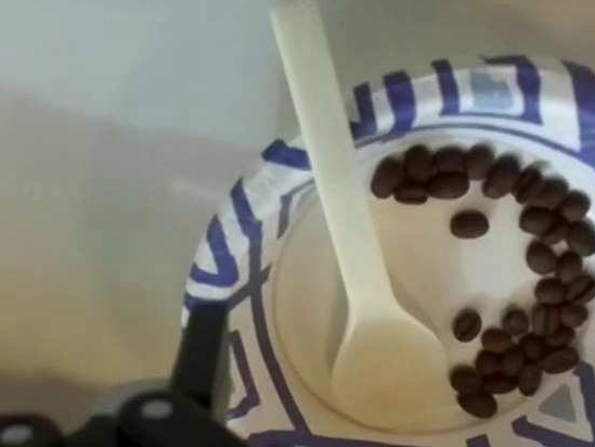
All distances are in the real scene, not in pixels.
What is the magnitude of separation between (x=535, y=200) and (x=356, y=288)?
0.060 meters

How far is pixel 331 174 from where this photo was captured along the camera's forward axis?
0.623ft

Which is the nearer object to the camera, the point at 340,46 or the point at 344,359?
the point at 340,46

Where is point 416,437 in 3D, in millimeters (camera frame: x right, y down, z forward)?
(39, 70, 257)

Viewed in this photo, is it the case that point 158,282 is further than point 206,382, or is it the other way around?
point 158,282

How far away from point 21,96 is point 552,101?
0.454 feet

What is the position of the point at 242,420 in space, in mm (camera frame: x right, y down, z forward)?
(-16, 56, 224)

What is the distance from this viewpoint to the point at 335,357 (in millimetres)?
250

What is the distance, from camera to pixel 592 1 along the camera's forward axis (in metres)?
0.219

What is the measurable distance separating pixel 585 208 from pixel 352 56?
0.079 meters

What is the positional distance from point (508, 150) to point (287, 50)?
0.077 meters

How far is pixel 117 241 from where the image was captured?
0.233 metres

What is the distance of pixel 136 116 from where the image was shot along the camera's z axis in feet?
0.727

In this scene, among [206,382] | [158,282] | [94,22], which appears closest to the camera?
[206,382]

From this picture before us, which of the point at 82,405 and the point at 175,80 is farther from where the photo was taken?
the point at 82,405

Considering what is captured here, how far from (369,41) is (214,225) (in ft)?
0.219

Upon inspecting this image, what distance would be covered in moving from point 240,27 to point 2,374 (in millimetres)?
130

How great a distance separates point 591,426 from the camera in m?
0.243

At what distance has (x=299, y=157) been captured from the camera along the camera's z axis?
19.2cm

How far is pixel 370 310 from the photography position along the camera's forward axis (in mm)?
231

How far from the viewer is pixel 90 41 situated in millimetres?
214

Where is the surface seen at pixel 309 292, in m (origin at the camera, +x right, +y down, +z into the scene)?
(0.004, 0.021, 0.243)

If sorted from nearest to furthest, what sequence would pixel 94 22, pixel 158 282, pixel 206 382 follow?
1. pixel 206 382
2. pixel 94 22
3. pixel 158 282
